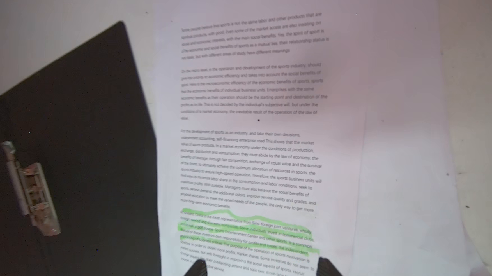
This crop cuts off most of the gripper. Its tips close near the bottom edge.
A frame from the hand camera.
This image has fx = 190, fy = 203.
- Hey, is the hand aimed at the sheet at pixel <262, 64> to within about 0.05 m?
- Nope.
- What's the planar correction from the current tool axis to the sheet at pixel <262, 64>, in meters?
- Right 0.005 m; up 0.085 m.
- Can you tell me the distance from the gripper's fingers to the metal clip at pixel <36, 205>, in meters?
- ~0.367 m.
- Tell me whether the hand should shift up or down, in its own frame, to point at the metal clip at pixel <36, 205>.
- Down.
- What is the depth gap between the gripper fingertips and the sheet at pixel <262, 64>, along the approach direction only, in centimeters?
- ~13.7 cm.
